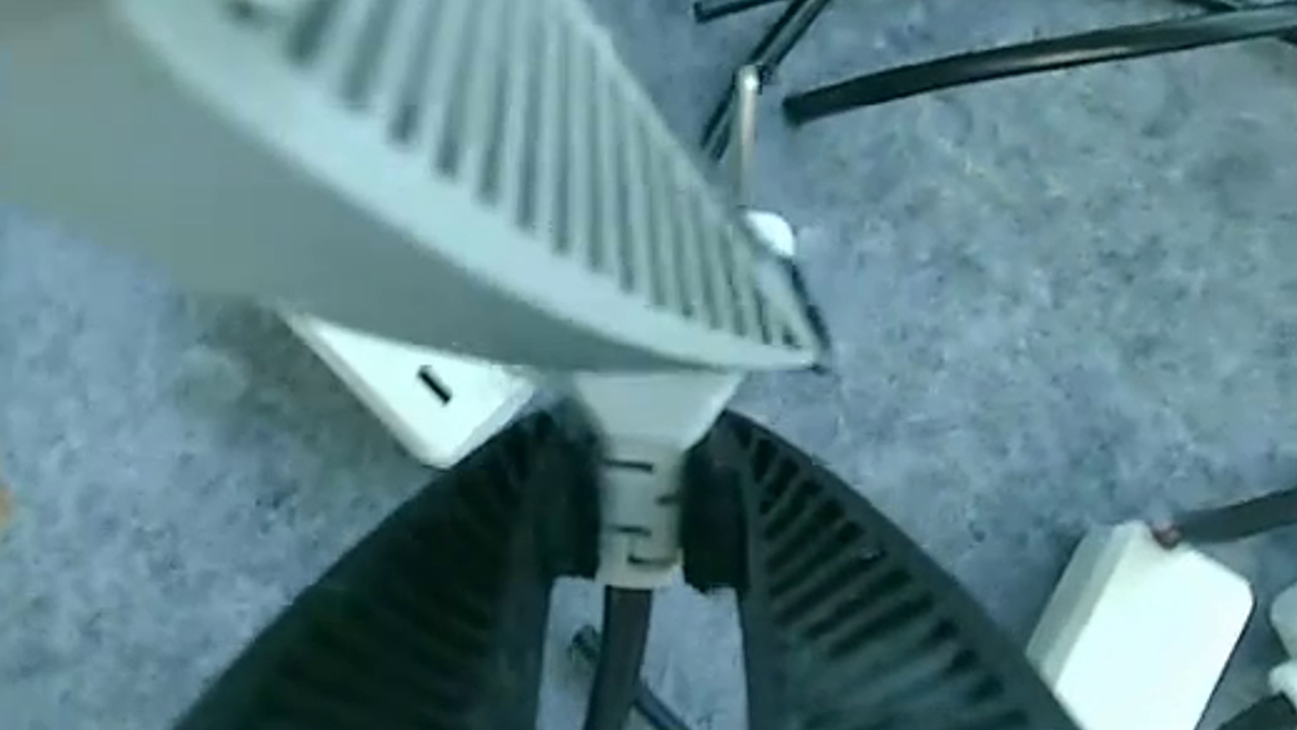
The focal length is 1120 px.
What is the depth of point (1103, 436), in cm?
19.1
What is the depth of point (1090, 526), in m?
0.187
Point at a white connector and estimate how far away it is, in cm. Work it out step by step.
Position in the image: (1138, 613)
Endpoints: (1046, 613), (1211, 696)
Size in the image = sqrt((1211 - 1046)**2 + (696 - 613)**2) = 185 px
Physical size ~ 2.8 cm
Depth = focal length * physical size / size in the image = 1120 * 2.8 / 185 = 17.0 cm
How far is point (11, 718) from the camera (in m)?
0.165
